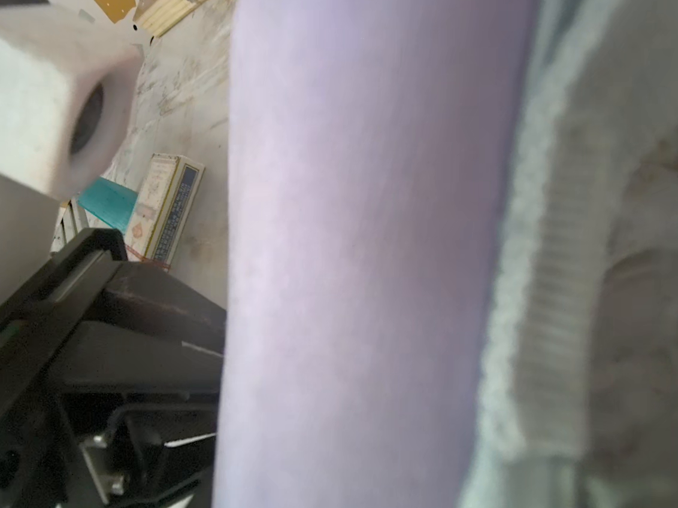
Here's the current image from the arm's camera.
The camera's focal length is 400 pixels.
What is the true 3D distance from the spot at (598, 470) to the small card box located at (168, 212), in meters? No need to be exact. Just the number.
0.25

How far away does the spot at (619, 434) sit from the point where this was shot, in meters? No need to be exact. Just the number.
0.09

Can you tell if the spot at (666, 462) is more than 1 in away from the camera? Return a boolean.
True

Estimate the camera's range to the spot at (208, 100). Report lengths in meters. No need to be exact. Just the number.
0.30

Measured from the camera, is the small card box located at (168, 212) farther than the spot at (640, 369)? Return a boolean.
True

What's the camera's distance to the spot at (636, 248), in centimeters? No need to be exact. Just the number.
10

